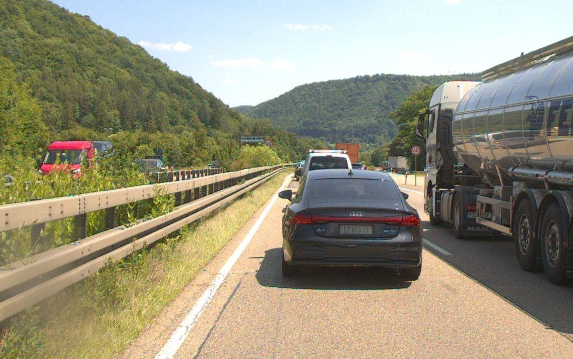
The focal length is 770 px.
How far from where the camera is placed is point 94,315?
22.2ft

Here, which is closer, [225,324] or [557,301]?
[225,324]

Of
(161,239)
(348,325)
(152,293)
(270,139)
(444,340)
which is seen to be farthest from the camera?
(270,139)

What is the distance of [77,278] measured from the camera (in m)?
6.86

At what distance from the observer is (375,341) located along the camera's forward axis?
666 centimetres

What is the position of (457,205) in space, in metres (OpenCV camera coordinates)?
(3.49, 0.50, 15.60)

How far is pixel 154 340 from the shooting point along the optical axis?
688cm

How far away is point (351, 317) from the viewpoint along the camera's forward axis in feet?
25.2

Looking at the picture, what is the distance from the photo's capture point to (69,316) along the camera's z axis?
666 cm

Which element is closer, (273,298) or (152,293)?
(152,293)

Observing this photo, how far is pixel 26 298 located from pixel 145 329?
158cm

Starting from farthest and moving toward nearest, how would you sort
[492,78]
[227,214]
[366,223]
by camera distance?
[227,214], [492,78], [366,223]

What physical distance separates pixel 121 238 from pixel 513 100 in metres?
7.41

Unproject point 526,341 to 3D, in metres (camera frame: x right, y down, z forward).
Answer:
(2.09, 1.34, 6.67)

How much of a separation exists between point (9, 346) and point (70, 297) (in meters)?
1.84

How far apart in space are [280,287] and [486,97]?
7503 millimetres

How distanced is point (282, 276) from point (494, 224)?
4949 millimetres

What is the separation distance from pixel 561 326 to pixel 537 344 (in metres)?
0.66

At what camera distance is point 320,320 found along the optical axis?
7.48m

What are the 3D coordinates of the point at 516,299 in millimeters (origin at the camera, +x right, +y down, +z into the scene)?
(2653, 1316, 8794)

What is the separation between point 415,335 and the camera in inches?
270

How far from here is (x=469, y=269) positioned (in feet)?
37.2

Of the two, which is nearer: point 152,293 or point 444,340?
point 444,340
